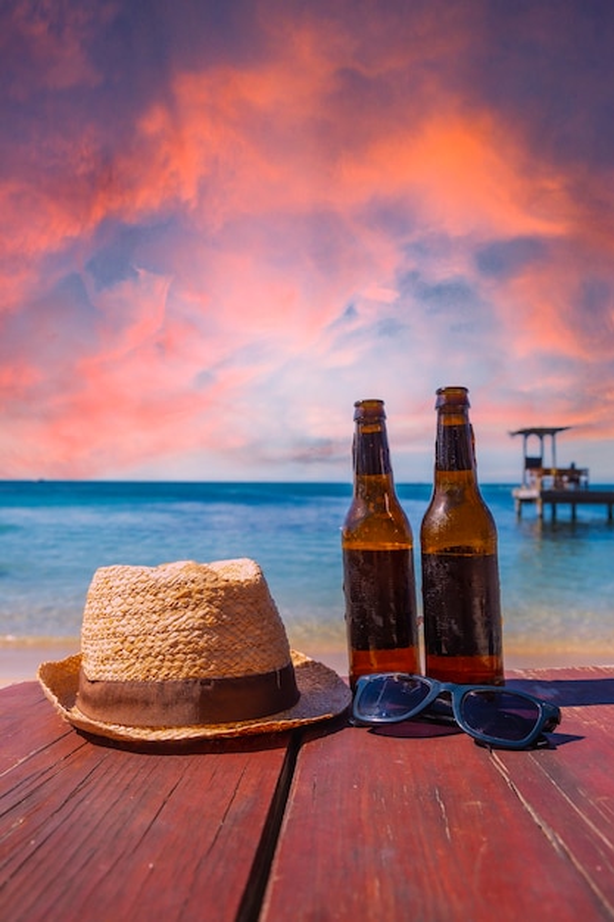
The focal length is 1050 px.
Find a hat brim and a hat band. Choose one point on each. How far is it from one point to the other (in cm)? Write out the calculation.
Hat brim: at (305, 712), depth ≈ 81.4 cm
Hat band: at (189, 700), depth ≈ 77.0 cm
Offset across the image ≈ 8.7 cm
Depth offset = 81.4 − 77.0 = 4.4 cm
Total distance = √(offset across the image² + depth offset²) = √(8.7² + 4.4²) = 9.7 cm
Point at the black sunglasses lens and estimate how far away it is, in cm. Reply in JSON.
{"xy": [499, 715], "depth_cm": 77.9}
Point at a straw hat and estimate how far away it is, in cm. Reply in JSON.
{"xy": [186, 659], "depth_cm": 77.4}
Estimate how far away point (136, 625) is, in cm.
79.2
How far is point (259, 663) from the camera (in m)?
0.79
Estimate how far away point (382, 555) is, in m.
0.88
